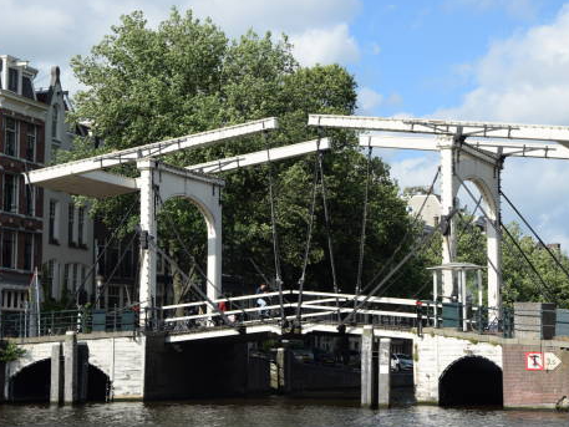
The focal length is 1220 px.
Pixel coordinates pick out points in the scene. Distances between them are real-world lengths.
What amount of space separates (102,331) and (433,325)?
9358 millimetres

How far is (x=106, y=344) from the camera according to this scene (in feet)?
111

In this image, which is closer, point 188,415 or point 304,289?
point 188,415

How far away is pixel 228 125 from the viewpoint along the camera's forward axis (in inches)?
1668

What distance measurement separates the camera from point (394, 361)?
55431 mm

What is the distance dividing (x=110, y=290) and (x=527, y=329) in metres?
28.5

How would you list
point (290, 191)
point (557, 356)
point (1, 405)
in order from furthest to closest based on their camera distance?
point (290, 191), point (1, 405), point (557, 356)

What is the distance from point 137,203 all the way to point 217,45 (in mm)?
7052

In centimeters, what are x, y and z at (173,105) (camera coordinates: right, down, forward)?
(-399, -390, 4381)

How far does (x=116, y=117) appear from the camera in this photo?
4384cm

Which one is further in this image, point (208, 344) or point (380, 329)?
point (208, 344)

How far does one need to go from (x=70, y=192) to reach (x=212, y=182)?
4.31 m

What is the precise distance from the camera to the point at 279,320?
3321 cm

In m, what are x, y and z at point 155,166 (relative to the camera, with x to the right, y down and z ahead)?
(-3.65, -1.33, 34.32)

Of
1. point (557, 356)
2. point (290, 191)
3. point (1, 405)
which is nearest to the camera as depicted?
point (557, 356)

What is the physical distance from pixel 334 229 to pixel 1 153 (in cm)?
1266

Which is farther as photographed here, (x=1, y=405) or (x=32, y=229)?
(x=32, y=229)

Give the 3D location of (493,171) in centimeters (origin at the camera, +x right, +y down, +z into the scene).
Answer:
(579, -117, 3365)

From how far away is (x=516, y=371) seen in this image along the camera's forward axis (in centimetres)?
2883

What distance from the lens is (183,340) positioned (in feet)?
113

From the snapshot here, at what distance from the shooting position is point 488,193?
109 ft

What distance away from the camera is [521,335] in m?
29.1

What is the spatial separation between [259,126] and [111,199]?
11.7 m
